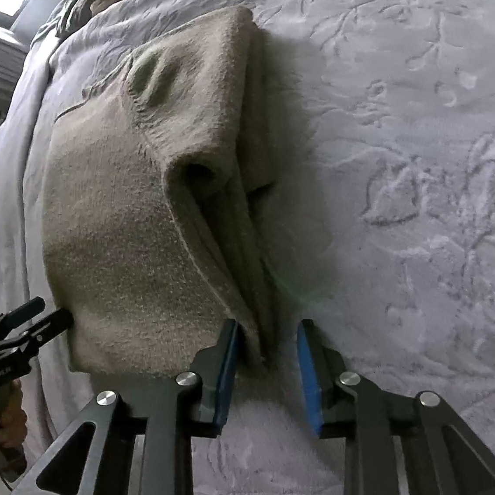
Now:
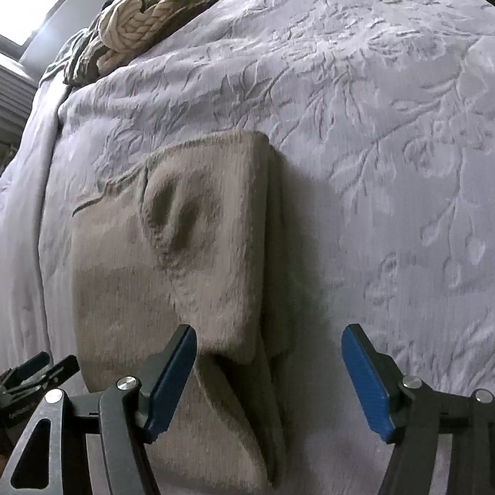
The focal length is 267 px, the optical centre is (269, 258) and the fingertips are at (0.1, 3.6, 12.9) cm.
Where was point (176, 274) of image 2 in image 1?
[149, 125]
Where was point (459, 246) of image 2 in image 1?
[448, 75]
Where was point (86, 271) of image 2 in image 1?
[60, 158]
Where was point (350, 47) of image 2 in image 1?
out of view
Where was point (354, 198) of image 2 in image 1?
[335, 46]
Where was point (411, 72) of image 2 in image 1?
out of view
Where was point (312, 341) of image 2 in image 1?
[295, 174]
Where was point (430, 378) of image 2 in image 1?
[447, 200]
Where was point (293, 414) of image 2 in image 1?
[277, 269]
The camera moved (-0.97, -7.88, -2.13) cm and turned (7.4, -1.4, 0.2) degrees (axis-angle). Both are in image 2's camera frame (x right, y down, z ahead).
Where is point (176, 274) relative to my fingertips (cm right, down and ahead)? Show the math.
In image 1: (149, 125)
Lens distortion: too large to triangulate
Depth ≈ 18.0 cm
Right of the camera ≈ -6.6 cm
Down from the camera ≈ 1.1 cm
From the fingertips = (right, down, depth) - fingertips = (-6.6, 1.1, 18.0) - (0.1, 3.6, 12.9) = (-6.7, -2.5, 5.1) cm
Between the fingers? no
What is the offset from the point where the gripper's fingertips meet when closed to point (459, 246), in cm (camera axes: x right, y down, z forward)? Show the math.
In image 1: (448, 75)
Lens distortion: too large to triangulate
Depth ≈ 12.3 cm
Right of the camera ≈ 10.7 cm
Down from the camera ≈ -0.7 cm
From the fingertips = (right, down, depth) - fingertips = (10.7, -0.7, 12.3) - (0.1, 3.6, 12.9) = (10.6, -4.3, -0.6) cm
Between the fingers? no
